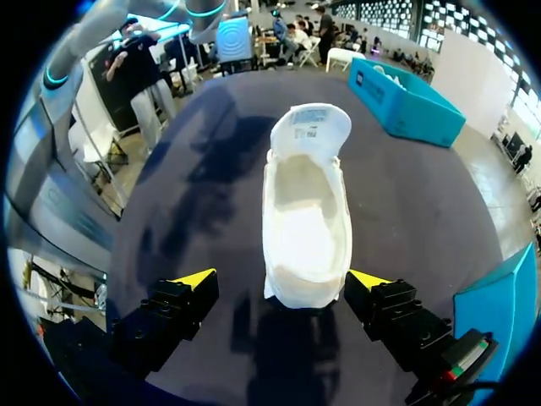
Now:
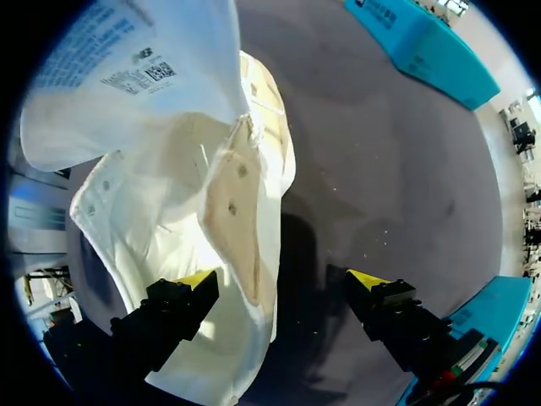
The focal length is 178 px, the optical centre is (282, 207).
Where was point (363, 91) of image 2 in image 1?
[368, 153]
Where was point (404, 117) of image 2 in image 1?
[394, 165]
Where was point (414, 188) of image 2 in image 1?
[406, 203]
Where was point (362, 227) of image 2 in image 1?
[378, 225]
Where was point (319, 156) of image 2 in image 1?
[349, 190]
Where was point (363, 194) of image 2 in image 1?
[376, 208]
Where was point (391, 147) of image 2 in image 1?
[388, 183]
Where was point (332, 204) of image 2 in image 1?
[360, 213]
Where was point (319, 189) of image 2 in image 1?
[352, 206]
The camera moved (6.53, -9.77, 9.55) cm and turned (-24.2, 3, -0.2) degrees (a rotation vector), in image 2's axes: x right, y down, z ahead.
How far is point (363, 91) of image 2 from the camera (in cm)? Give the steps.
In image 1: (368, 153)
Lens distortion: too large to triangulate
Estimated depth: about 17.6 cm
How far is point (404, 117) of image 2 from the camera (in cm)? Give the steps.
In image 1: (394, 165)
Lens distortion: too large to triangulate
Estimated depth: about 17.4 cm
